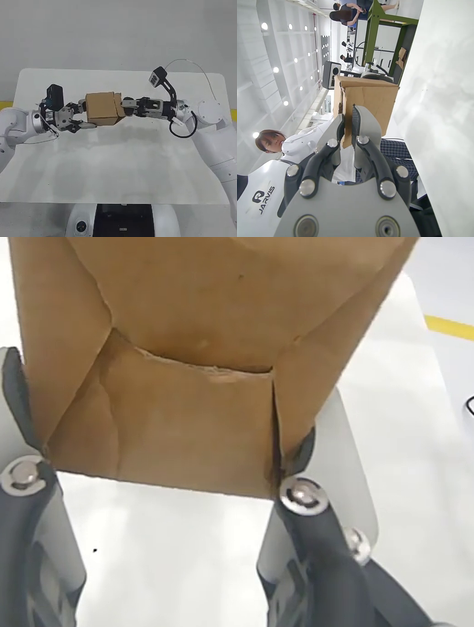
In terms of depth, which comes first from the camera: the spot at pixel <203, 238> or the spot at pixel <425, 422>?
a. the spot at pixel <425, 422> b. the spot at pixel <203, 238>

b. the spot at pixel <203, 238>

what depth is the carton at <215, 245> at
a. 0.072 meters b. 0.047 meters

a. 0.072 meters

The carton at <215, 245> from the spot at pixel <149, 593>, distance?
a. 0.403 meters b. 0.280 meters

b. 0.280 meters

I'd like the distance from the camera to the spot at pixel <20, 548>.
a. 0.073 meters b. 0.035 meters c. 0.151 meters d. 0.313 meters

a. 0.073 meters

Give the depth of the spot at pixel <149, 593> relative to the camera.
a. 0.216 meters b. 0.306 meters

b. 0.306 meters

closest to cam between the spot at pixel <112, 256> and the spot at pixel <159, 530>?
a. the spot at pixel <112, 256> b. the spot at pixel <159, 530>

a. the spot at pixel <112, 256>

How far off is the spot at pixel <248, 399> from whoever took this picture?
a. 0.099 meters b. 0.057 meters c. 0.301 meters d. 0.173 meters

a. 0.099 meters

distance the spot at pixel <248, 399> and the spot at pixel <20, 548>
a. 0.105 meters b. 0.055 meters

b. 0.055 meters

